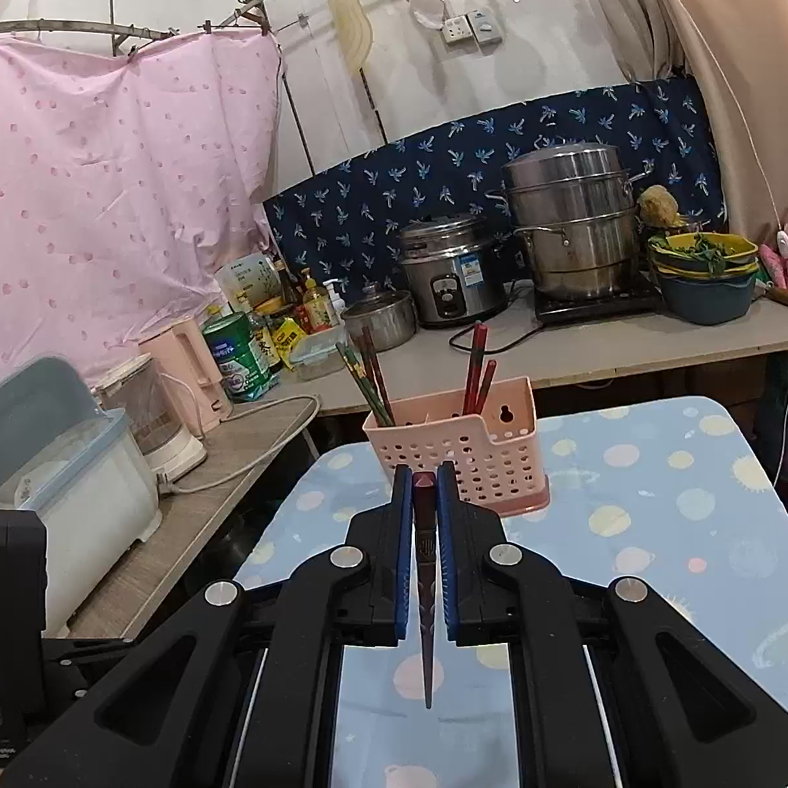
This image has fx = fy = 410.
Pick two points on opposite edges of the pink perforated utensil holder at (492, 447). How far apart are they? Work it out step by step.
True size ≈ 18.0 cm
Edges: (384, 471), (537, 442)
Size in the image = √((537 - 384)² + (471 - 442)²) = 156 px
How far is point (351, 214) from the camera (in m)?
1.215
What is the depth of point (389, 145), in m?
1.068
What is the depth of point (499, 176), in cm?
104.7
